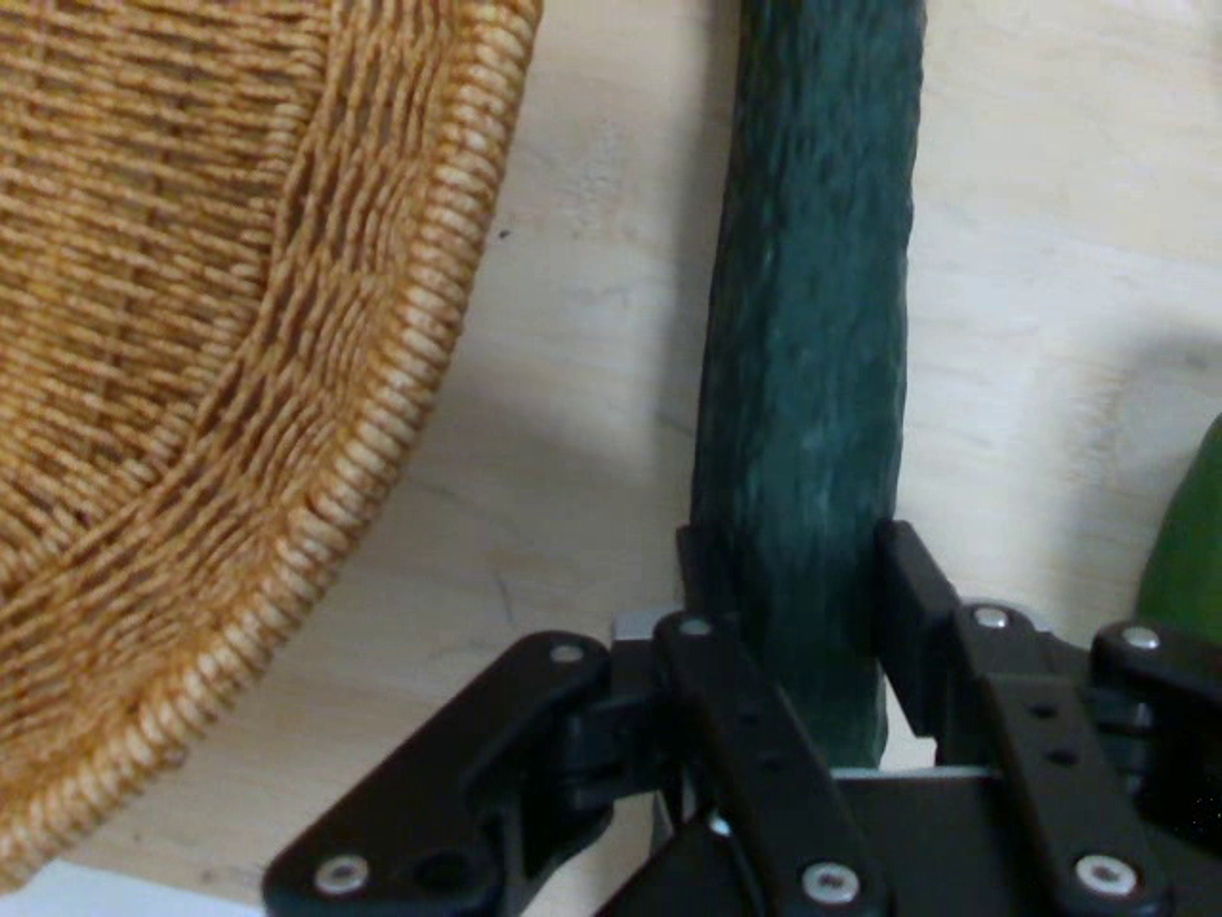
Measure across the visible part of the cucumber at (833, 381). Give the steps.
Physical span ≈ 3.4 cm
Edge pixels: (703, 374), (905, 385)
Span in the image = √((905 − 703)² + (385 − 374)²) = 202 px
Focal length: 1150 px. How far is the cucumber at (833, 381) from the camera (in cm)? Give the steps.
Distance from the camera = focal length × physical span / span in the image = 1150 × 3.4 / 202 = 19.4 cm
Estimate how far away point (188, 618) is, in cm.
20.1
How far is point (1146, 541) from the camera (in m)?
0.234
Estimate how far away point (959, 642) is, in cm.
14.5
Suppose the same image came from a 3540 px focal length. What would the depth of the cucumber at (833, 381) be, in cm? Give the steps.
Distance from the camera = focal length × physical span / span in the image = 3540 × 3.4 / 202 = 59.6 cm
